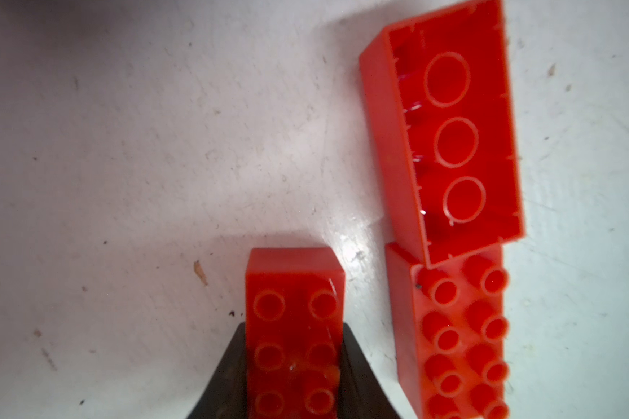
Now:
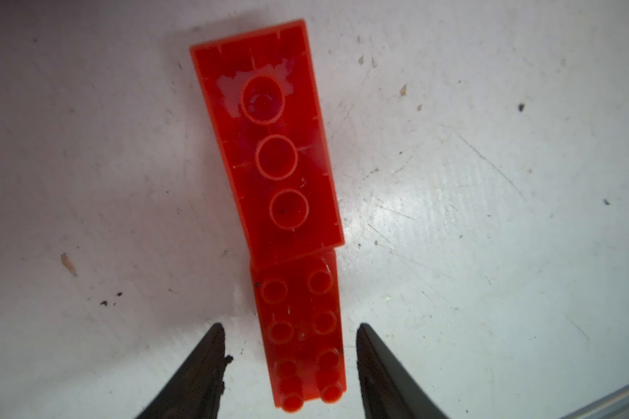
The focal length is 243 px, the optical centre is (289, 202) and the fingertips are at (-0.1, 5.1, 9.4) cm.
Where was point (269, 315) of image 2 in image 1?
[438, 321]
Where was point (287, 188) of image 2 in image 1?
[464, 176]
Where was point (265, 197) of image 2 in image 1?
[439, 186]
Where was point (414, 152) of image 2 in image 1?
[562, 137]
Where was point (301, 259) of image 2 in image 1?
[475, 254]
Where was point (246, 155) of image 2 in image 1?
[419, 142]
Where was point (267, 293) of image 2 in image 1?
[438, 295]
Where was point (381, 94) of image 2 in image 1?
[527, 76]
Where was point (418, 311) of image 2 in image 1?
[561, 317]
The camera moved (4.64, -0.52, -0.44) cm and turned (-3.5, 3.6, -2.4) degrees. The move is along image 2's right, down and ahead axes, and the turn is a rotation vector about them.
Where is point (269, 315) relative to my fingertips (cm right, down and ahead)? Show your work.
Match in image 1: (438, 321)
Lens distortion: small
With the camera's turn undone = (438, 321) rotated by (3.5, -3.6, 2.4) degrees = (410, 305)
Parallax in x = 410 - 269 = 141 px
Pixels from centre = 410 - 289 = 121 px
Depth = (focal length * move right - pixels from centre * move ahead) / parallax = (243 * 4.64 - 121 * (-0.44)) / 141 = (1127.52 - (-53.24)) / 141 = 1180.76 / 141 = 8.4 cm
Right of the camera: about -0.7 cm
Down from the camera: about 3.7 cm
From the fingertips = (right, down, depth) - fingertips = (-0.7, 3.7, 8.4) - (-0.1, 5.1, 9.4) = (-0.6, -1.4, -1.0) cm
Between the fingers? maybe
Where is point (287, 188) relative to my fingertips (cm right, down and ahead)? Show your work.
Match in image 1: (464, 176)
Lens distortion: small
With the camera's turn undone = (464, 176) rotated by (3.5, -3.6, 2.4) degrees = (444, 169)
Parallax in x = 444 - 287 = 157 px
Pixels from centre = 444 - 289 = 155 px
Depth = (focal length * move right - pixels from centre * move ahead) / parallax = (243 * 4.64 - 155 * (-0.44)) / 157 = (1127.52 - (-68.2)) / 157 = 1195.72 / 157 = 7.6 cm
Right of the camera = (x - centre x) * depth / focal length = (287 - 289) * 7.6 / 243 = -0.1 cm
Down from the camera = (y - centre y) * depth / focal length = (188 - 202) * 7.6 / 243 = -0.4 cm
From the fingertips = (right, down, depth) - fingertips = (-0.1, -0.4, 7.6) - (-0.1, 5.1, 9.4) = (0.0, -5.5, -1.8) cm
Between the fingers? no
